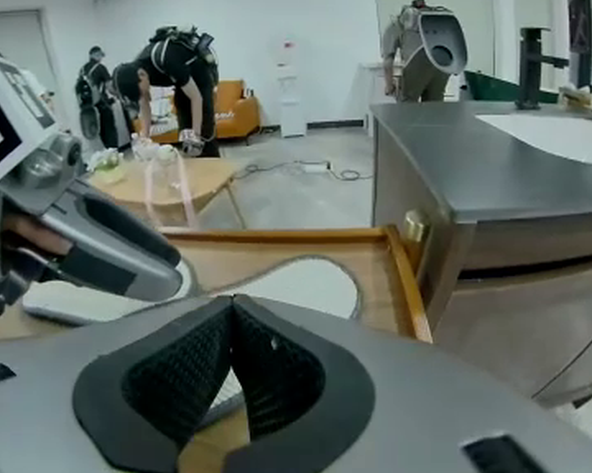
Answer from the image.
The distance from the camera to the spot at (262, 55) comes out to 250.6 centimetres.
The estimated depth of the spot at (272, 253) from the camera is 29.7 centimetres.
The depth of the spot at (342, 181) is 183.5 centimetres.
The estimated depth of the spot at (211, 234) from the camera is 31.6 centimetres.
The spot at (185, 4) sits 210.1 centimetres from the camera.
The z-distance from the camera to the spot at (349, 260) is 28.0 centimetres.
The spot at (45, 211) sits 9.4 centimetres from the camera.
